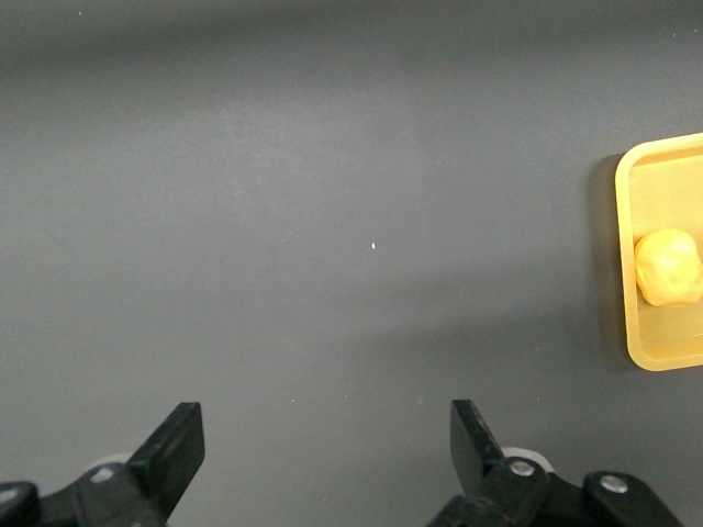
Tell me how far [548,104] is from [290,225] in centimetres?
32.6

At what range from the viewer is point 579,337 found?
0.52 metres

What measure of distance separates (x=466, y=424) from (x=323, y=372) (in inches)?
16.32

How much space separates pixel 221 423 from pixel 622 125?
0.60 metres

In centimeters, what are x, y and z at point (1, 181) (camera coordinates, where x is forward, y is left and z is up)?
(50.1, 41.9, 10.3)

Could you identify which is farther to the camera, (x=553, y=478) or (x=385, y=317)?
(x=385, y=317)

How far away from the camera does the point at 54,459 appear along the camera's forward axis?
0.55 metres

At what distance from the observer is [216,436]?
1.789 feet

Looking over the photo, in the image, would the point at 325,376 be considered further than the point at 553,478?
Yes

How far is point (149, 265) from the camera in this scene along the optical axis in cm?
51.4

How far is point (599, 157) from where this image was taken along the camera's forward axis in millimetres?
487

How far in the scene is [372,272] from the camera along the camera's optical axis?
51.1cm

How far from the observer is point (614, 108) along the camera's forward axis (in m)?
0.48

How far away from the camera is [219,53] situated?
18.78 inches

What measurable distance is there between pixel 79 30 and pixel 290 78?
0.24 metres

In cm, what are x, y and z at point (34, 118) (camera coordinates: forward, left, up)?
(49.0, 37.2, 17.4)

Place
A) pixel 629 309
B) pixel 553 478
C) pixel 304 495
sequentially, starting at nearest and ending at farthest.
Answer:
1. pixel 553 478
2. pixel 629 309
3. pixel 304 495

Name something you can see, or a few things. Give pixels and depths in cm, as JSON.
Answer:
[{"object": "potato", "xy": [669, 267], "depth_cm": 44.9}]
